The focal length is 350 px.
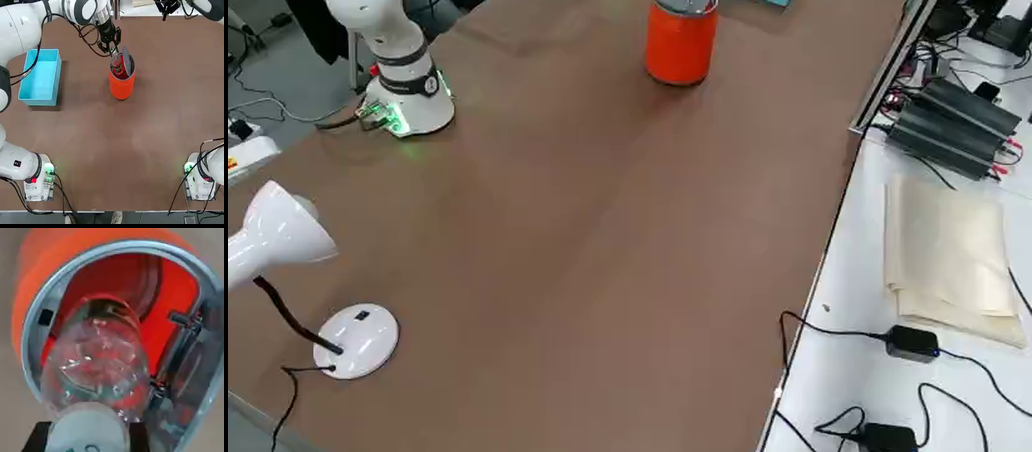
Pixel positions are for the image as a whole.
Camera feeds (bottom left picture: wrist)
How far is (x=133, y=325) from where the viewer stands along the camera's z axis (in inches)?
9.09

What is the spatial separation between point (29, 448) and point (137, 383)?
7.9cm

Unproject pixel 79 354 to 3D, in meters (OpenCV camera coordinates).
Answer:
(-0.018, 0.008, 0.191)

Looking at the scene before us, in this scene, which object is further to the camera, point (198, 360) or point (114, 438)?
point (198, 360)

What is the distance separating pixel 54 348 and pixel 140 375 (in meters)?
0.053

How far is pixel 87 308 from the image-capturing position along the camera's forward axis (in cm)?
23.2

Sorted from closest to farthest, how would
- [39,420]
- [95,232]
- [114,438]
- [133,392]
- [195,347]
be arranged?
[114,438] → [133,392] → [95,232] → [195,347] → [39,420]

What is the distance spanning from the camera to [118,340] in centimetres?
20.0

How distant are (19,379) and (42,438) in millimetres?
368

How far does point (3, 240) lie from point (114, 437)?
0.340 metres

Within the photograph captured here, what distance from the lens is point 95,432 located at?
12.9 cm

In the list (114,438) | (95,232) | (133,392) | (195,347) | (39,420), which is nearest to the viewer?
(114,438)

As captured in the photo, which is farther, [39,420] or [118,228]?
[39,420]

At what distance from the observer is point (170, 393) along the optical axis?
266 millimetres

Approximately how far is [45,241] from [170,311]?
0.120m

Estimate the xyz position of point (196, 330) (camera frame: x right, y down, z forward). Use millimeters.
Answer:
(62, -7, 258)

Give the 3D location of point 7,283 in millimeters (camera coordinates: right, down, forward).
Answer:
(-129, -70, 428)

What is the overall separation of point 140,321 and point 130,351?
87 millimetres

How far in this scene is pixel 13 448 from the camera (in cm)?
53.4

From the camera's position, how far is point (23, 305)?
0.755 feet

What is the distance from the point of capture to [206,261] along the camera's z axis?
1.544 ft

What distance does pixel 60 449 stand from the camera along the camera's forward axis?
12.8cm
